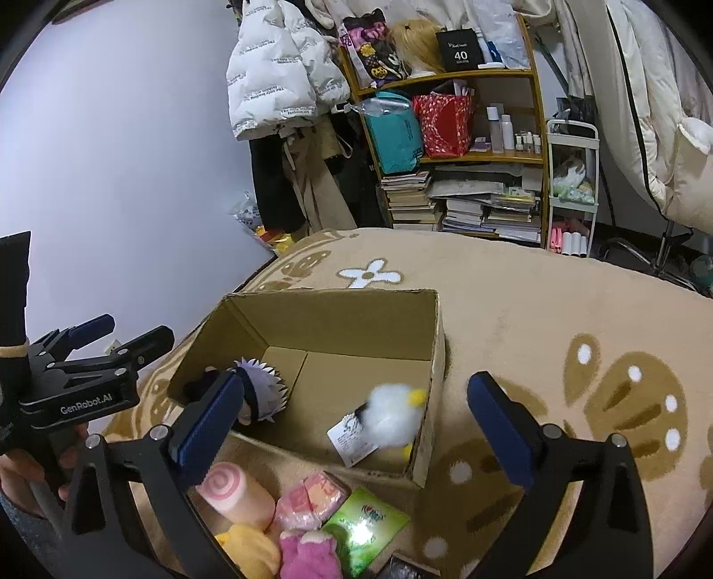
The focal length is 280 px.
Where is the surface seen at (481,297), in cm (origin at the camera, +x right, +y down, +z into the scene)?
(17.2, 0.3, 34.7)

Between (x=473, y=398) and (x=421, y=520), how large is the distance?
172 mm

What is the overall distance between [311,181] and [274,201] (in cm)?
17.9

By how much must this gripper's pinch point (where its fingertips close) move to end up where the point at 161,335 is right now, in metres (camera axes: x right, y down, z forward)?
(-0.133, -0.009, 0.023)

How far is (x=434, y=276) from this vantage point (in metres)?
0.409

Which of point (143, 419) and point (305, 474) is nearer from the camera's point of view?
point (305, 474)

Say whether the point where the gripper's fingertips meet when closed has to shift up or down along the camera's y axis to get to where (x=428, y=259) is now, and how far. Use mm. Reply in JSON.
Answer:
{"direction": "up", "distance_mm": 95}

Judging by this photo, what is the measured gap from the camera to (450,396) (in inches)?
10.17

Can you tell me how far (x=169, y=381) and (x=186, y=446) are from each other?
1.472 feet

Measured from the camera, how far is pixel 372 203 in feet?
4.011

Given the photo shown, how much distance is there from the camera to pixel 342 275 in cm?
47.2

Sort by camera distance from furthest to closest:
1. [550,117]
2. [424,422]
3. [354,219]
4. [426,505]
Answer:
[354,219]
[550,117]
[426,505]
[424,422]

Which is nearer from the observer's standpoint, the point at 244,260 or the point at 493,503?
the point at 493,503

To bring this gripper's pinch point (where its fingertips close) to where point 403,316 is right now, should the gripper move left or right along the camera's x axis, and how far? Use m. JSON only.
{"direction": "right", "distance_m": 0.042}

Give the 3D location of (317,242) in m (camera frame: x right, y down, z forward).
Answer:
(-0.089, -0.127, 0.647)

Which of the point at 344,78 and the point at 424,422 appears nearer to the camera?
the point at 424,422

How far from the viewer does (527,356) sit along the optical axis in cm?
25.9

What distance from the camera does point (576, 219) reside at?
0.853m

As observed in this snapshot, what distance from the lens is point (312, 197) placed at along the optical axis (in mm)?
1160

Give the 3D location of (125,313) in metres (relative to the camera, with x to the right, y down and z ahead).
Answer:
(-0.989, 0.079, 0.879)

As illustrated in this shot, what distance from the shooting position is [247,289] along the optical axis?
58.9 cm

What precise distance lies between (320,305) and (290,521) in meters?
0.214

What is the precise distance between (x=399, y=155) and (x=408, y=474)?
1045mm

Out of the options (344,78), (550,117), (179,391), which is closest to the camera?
(179,391)

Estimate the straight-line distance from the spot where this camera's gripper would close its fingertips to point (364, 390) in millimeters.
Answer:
172

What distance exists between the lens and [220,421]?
0.083 metres

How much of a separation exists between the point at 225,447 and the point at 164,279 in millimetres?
1038
